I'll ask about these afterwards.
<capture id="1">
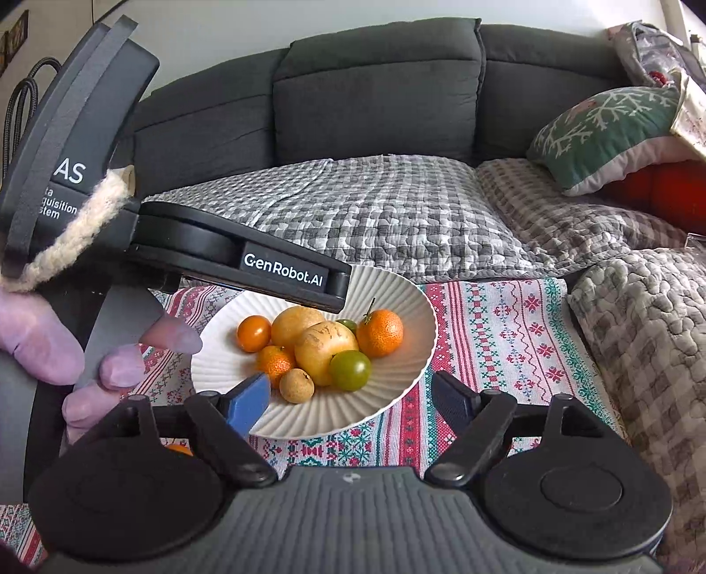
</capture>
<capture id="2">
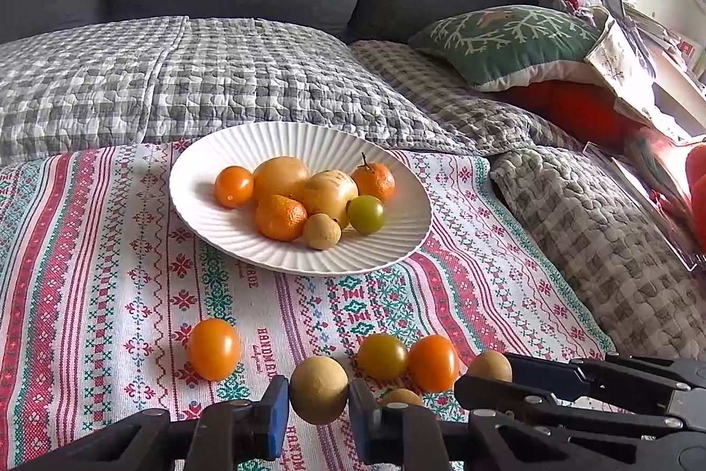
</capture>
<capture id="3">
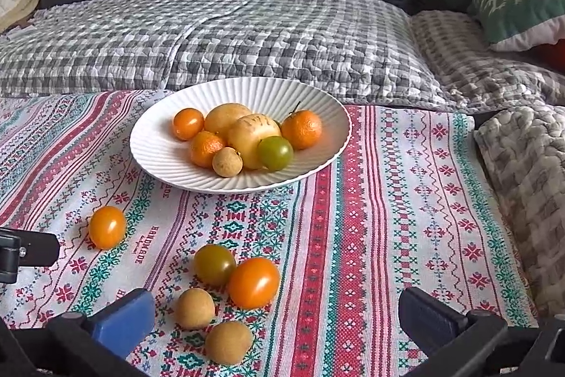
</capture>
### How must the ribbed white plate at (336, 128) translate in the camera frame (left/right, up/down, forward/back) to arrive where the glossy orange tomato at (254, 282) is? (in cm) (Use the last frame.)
7.2 cm to the left, 12.3 cm down, 11.9 cm back.

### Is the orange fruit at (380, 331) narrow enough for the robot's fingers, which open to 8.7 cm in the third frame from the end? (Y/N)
Y.

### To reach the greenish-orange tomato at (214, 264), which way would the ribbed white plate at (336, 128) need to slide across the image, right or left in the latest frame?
Left.

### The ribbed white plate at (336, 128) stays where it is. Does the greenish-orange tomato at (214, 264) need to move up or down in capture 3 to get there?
Up.

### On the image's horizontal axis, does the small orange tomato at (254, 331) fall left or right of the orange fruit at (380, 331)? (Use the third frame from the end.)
Left.

